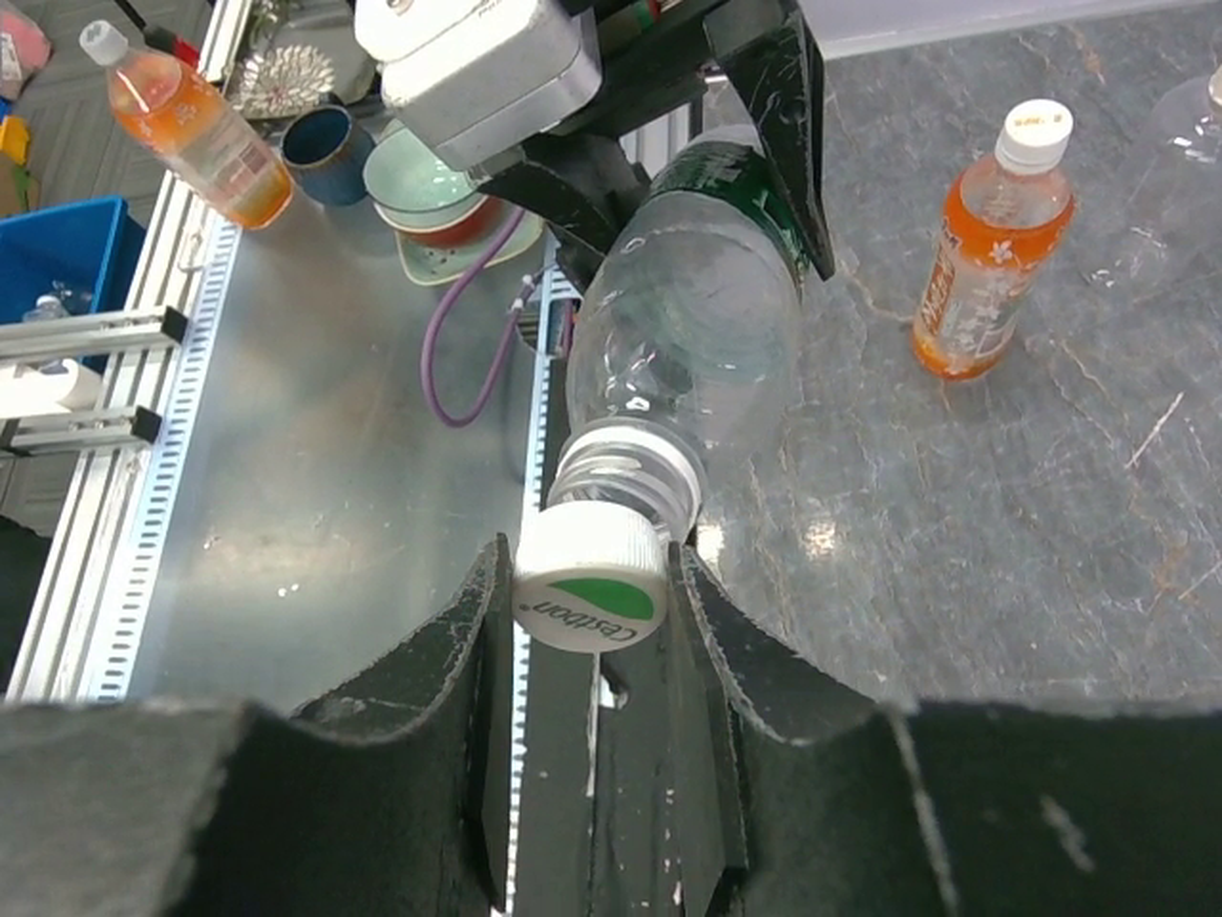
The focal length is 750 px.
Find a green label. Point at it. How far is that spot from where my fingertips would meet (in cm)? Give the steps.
Where the fingertips would meet: pixel (598, 565), depth ≈ 14.9 cm
Green label: pixel (722, 170), depth ≈ 24.1 cm
Forward = object depth − fingertip depth = 24.1 − 14.9 = 9.2 cm
Right of the fingertips ≈ 3.9 cm
Down from the fingertips ≈ -11.4 cm
Total distance = √(forward² + right² + down²) = √(9.2² + 3.9² + (-11.4)²) = 15.2 cm
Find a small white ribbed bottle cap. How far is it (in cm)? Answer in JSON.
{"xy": [104, 42], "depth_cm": 59.7}
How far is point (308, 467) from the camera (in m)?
0.65
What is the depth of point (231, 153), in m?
0.69
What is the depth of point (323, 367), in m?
0.69
